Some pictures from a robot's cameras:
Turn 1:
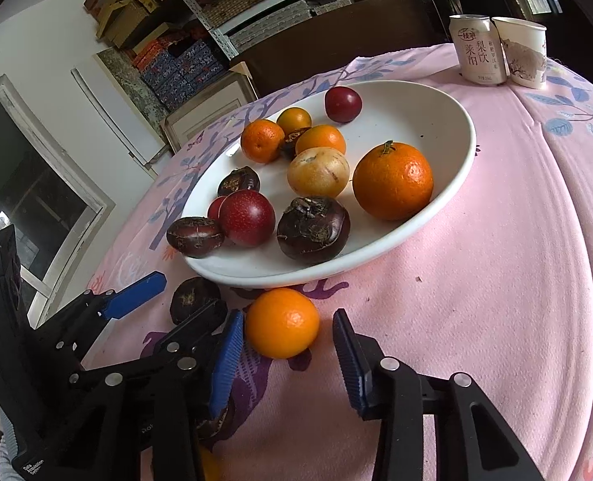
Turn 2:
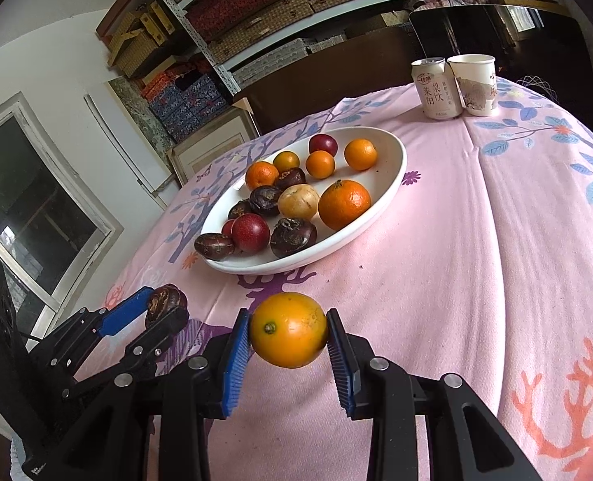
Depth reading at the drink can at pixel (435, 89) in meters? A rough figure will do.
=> 0.27 meters.
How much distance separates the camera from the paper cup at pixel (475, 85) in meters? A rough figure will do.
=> 0.22 meters.
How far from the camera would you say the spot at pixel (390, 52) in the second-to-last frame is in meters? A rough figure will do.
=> 0.38 meters.
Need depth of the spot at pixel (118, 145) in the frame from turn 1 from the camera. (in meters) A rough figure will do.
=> 1.08 meters.
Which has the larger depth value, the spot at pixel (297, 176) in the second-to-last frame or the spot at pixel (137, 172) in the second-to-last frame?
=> The spot at pixel (137, 172) in the second-to-last frame.
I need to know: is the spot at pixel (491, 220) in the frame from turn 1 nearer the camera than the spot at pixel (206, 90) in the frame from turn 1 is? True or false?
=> True.
